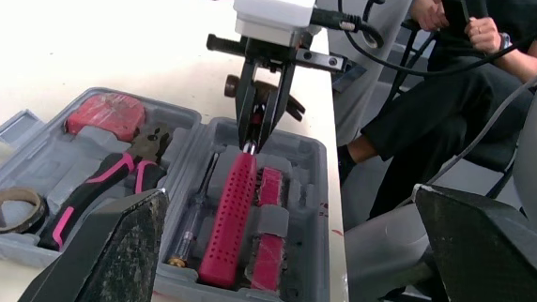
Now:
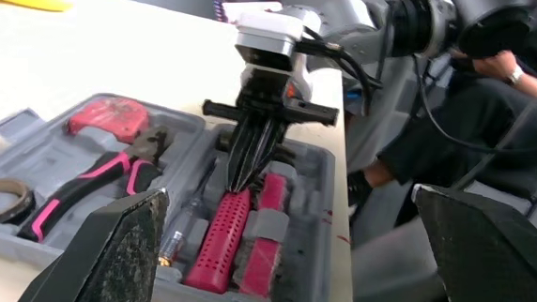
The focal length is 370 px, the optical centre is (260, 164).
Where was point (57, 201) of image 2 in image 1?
[72, 208]
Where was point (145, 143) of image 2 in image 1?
[147, 142]
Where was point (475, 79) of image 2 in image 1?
[457, 55]
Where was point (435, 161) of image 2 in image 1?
[416, 136]
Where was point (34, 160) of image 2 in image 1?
[39, 164]
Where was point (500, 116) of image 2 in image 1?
[480, 94]
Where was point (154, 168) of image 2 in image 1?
[158, 168]
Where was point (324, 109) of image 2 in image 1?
moved
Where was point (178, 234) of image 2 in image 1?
[189, 233]
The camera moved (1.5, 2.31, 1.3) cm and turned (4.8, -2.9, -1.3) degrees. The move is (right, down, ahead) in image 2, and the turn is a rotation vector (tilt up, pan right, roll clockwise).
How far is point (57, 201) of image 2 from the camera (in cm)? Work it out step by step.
In image 1: (72, 208)
Lens distortion: small
With the camera's turn undone = (72, 208) rotated by (-4.8, 2.9, 1.3) degrees = (91, 234)
Parallax in x = 91 - 57 = 34 px
Pixels from centre = 91 - 260 = -169 px
Depth = (focal length * move right - pixels from centre * move ahead) / parallax = (370 * 1.5 - (-169) * 1.3) / 34 = (555 - (-219.7)) / 34 = 774.7 / 34 = 22.8 cm
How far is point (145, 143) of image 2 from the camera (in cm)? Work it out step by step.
In image 1: (147, 142)
Lens distortion: small
With the camera's turn undone = (147, 142) rotated by (-4.8, 2.9, 1.3) degrees = (168, 171)
Parallax in y = 171 - 143 = 28 px
Pixels from centre = 171 - 164 = 7 px
Depth = (focal length * move down - pixels from centre * move ahead) / parallax = (370 * 2.31 - 7 * 1.3) / 28 = (854.7 - 9.1) / 28 = 845.6 / 28 = 30.2 cm
